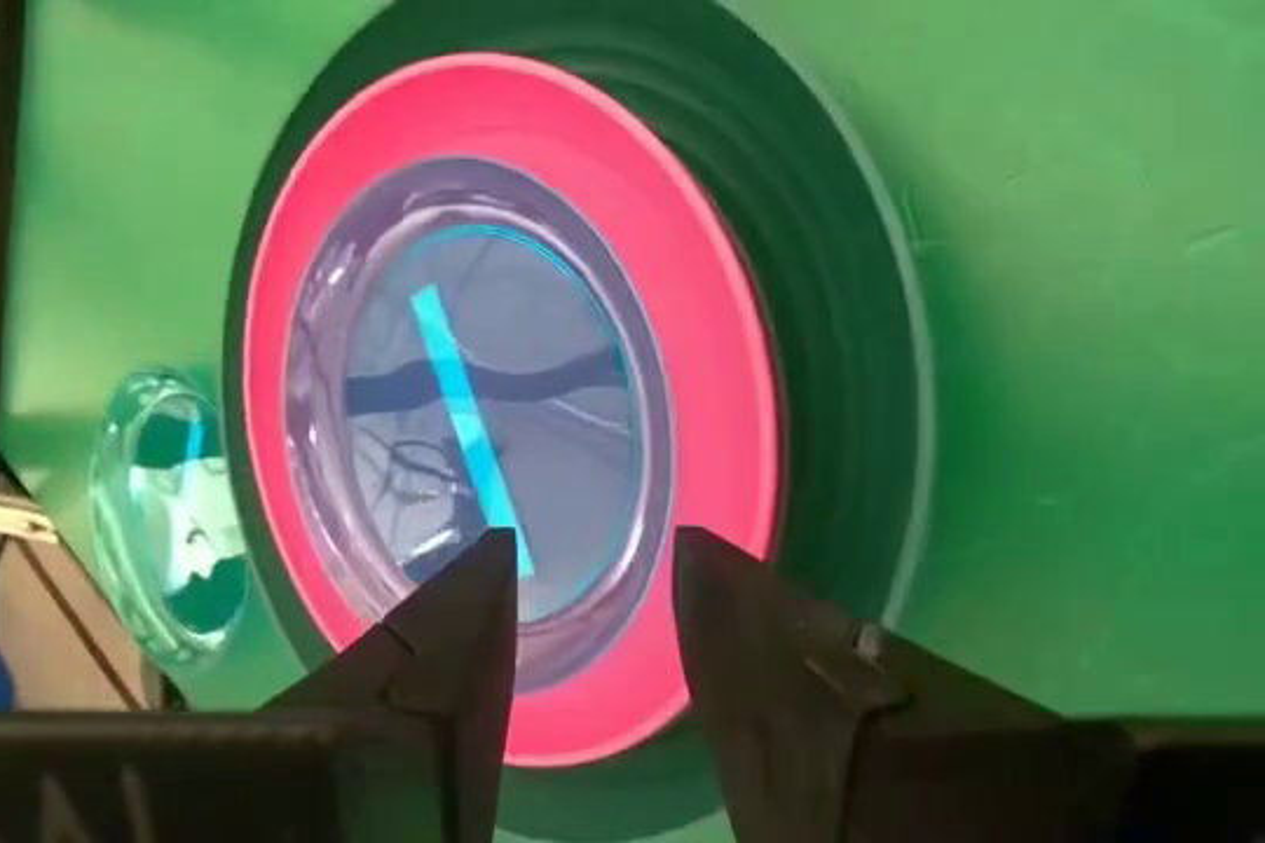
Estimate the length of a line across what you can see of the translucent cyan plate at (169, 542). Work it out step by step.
Real span ≈ 15.0 cm
Edges: (132, 376), (196, 659)
Span in pixels = √((196 - 132)² + (659 - 376)²) = 290 px
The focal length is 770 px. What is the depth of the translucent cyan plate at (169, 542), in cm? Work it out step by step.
Depth = focal length × real span / span in pixels = 770 × 15.0 / 290 = 39.8 cm
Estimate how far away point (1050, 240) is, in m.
0.157
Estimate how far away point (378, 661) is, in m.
0.067
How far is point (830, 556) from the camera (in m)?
0.162
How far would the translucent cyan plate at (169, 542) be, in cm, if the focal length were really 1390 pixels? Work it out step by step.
Depth = focal length × real span / span in pixels = 1390 × 15.0 / 290 = 71.9 cm
